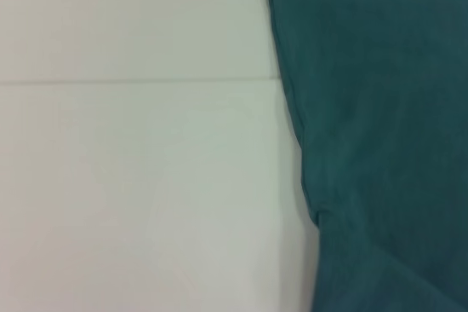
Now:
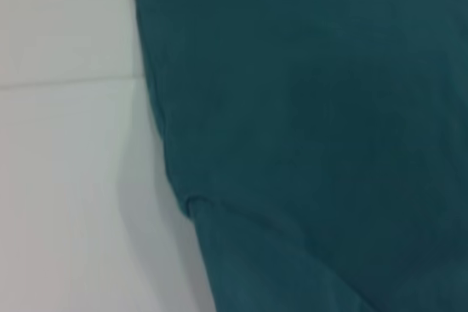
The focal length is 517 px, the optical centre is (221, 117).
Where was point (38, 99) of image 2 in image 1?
[192, 92]
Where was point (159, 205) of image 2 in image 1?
[298, 197]
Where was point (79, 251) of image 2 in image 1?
[234, 229]
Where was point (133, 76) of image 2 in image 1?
[270, 78]
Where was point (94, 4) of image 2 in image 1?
[233, 9]
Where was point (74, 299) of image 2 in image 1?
[233, 269]
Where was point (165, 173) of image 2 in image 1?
[302, 169]
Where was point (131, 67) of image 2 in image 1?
[268, 70]
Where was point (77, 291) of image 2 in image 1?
[235, 262]
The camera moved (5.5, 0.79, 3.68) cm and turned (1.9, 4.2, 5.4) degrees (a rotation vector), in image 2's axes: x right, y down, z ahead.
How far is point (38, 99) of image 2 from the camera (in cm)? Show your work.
Same point in image 1: (192, 92)
Lens distortion: small
Without the rotation = (192, 92) rotated by (-1.9, -4.2, -5.4) degrees = (152, 114)
Parallax in x = 152 - 38 = 114 px
Pixels from centre = 152 - 221 = -69 px
Depth = (focal length × move right - pixels from centre × move ahead) / parallax = (517 × 5.5 - (-69) × 3.68) / 114 = (2843.5 - (-253.92)) / 114 = 3097.42 / 114 = 27.2 cm
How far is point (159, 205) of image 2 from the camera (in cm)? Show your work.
Same point in image 1: (298, 197)
Lens distortion: small
Without the rotation = (298, 197) rotated by (-1.9, -4.2, -5.4) degrees = (268, 208)
Parallax in x = 268 - 159 = 109 px
Pixels from centre = 268 - 221 = 47 px
Depth = (focal length × move right - pixels from centre × move ahead) / parallax = (517 × 5.5 - 47 × 3.68) / 109 = (2843.5 - 172.96) / 109 = 2670.54 / 109 = 24.5 cm
